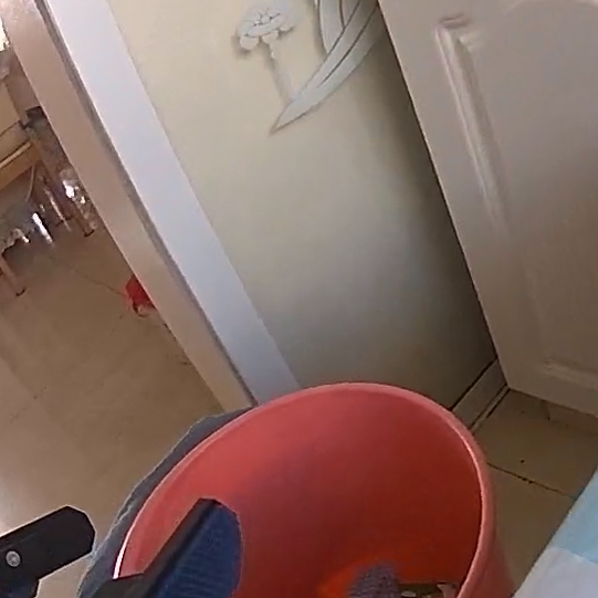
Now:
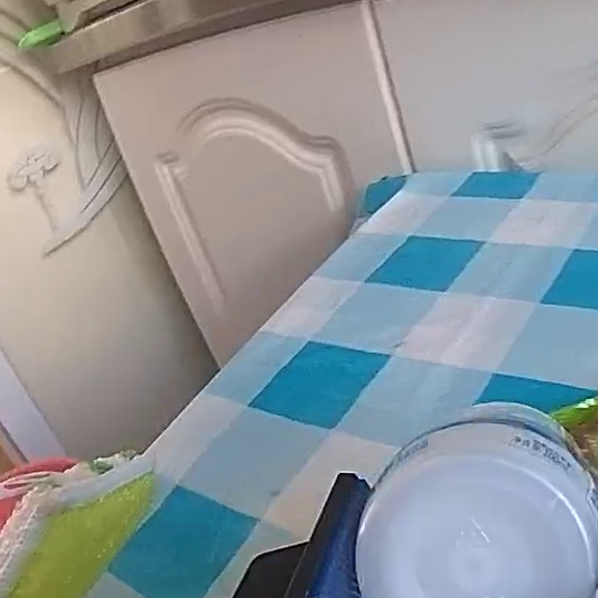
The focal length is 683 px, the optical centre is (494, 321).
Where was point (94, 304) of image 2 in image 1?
[328, 191]
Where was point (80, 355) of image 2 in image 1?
[307, 250]
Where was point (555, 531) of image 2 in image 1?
out of view
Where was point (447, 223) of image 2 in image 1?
out of view
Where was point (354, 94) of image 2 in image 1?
out of view
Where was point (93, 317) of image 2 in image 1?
[325, 207]
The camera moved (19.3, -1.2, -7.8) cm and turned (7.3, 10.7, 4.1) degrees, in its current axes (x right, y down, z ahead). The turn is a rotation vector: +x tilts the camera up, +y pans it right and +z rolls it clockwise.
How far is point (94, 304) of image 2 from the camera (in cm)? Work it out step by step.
Match in image 1: (328, 191)
Lens distortion: too large to triangulate
Estimated depth ≈ 77.6 cm
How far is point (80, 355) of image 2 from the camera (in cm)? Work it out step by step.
Match in image 1: (307, 250)
Lens distortion: too large to triangulate
Estimated depth ≈ 76.5 cm
